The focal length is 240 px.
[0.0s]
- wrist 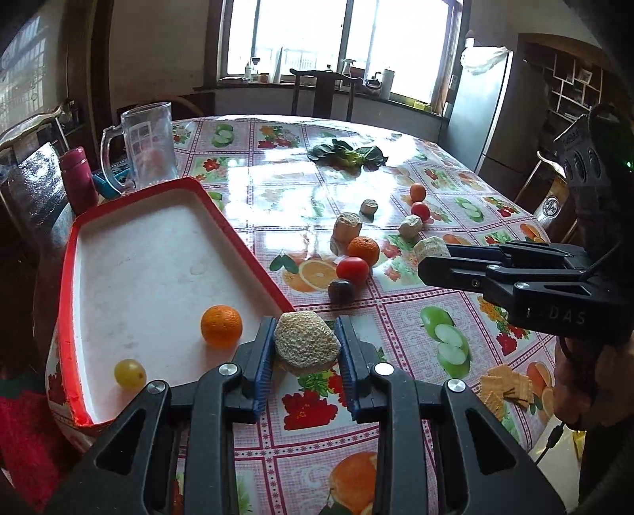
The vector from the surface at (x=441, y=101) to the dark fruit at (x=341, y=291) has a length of 2.063 metres.
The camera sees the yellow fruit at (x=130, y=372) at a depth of 0.131 metres.
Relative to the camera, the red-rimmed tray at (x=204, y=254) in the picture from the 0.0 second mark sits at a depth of 0.256 metres.
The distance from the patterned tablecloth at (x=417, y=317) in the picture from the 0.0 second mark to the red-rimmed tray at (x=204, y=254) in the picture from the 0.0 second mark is 0.237 metres.
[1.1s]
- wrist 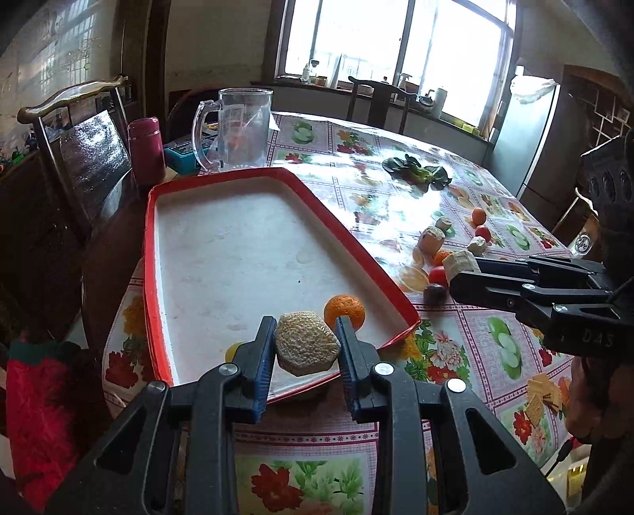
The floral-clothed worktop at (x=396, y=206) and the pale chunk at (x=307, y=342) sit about 0.349 metres from each other.
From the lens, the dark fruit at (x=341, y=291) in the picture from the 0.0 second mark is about 0.219 metres away.
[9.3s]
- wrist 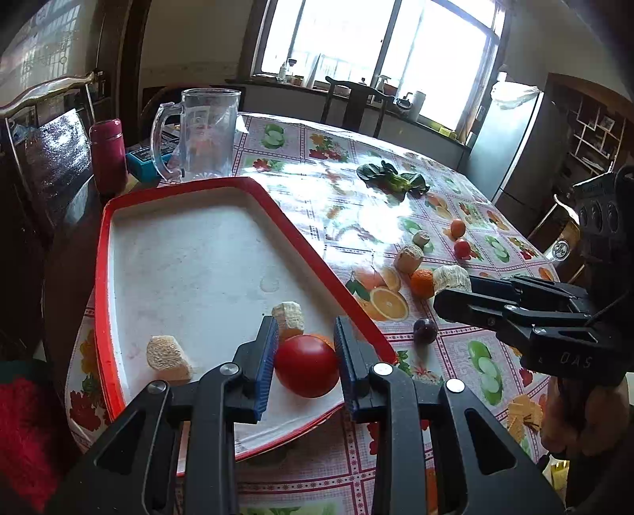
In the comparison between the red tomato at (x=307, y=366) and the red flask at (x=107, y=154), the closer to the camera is the red tomato.
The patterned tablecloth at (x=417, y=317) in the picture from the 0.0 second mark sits 0.229 metres from the camera.
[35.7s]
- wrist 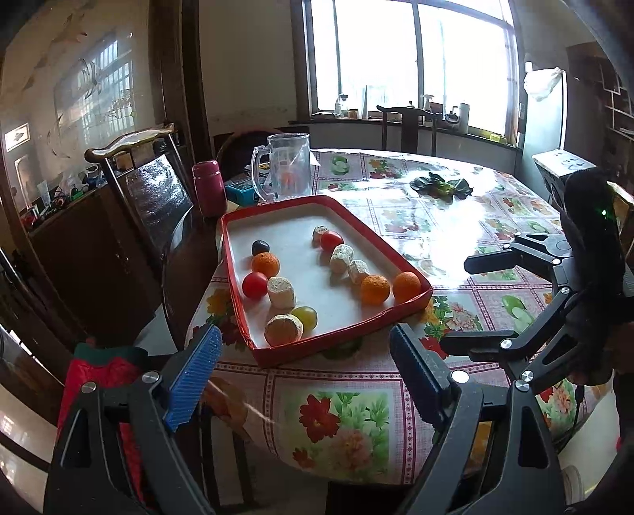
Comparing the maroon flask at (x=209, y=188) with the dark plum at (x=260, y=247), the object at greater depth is the maroon flask.
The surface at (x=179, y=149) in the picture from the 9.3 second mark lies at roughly 0.275 metres from the camera.
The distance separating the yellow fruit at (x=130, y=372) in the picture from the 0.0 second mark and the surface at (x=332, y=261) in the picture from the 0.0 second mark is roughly 0.230 metres.
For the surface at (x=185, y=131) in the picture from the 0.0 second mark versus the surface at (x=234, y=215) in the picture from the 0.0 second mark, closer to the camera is the surface at (x=234, y=215) in the picture from the 0.0 second mark.
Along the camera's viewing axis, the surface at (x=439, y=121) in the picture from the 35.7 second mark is 1.401 metres out.
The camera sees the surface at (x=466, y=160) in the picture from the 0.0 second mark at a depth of 1.330 metres.
